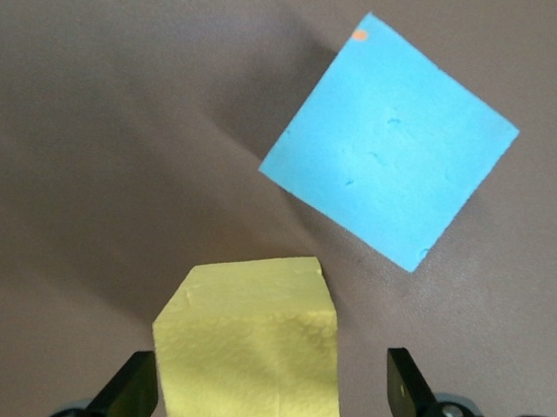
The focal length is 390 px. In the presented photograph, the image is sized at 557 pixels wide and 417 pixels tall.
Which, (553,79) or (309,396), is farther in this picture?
(553,79)

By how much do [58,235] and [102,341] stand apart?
0.05 metres

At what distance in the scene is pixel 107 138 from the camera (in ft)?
0.58

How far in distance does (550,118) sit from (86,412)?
0.21 m

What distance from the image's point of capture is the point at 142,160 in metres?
0.18

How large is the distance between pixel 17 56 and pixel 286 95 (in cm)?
11.5

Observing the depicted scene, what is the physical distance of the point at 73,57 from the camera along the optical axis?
0.17m

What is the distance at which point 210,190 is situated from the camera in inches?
7.05

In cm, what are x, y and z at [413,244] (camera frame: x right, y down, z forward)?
(4.4, 1.2, 12.7)

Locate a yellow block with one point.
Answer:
(247, 357)

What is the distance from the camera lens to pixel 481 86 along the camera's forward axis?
0.17 meters

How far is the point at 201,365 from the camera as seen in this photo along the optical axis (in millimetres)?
128

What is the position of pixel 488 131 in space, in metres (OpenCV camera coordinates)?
(0.066, -0.024, 0.120)

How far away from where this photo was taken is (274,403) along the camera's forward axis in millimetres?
130

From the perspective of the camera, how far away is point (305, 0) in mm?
166

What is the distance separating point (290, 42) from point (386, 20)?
0.139 ft

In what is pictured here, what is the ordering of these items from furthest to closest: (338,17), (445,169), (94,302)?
1. (94,302)
2. (338,17)
3. (445,169)

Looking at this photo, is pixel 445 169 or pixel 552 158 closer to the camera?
pixel 445 169
